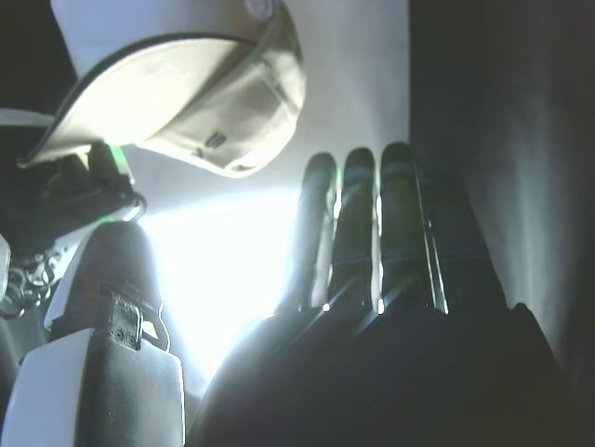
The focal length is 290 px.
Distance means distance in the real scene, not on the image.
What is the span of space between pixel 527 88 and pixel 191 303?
0.830 m

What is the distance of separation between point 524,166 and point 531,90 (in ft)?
0.368

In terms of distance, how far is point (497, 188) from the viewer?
0.503 metres

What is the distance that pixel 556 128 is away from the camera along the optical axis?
1.334 feet

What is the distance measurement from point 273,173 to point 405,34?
0.347 m

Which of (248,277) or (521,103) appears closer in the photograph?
(521,103)

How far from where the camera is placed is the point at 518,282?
19.86 inches

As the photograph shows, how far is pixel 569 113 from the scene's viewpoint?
39.0 cm

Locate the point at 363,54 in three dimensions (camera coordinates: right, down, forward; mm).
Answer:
(83, -302, 507)

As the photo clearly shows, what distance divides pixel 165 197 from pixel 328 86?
426mm

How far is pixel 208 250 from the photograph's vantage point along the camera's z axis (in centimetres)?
69.4

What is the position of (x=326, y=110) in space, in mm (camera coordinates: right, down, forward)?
(19, -220, 555)

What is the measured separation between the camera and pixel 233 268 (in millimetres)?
708

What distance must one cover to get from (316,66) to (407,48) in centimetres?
16.1

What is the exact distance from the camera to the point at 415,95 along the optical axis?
52.3 cm

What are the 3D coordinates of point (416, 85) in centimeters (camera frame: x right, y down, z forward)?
(17.9, -25.2, 51.5)

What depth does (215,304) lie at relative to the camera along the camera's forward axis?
75.3cm

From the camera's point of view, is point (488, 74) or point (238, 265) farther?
point (238, 265)

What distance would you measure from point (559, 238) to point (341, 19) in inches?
19.80

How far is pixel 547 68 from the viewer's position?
0.398 metres

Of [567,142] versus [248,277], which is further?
[248,277]
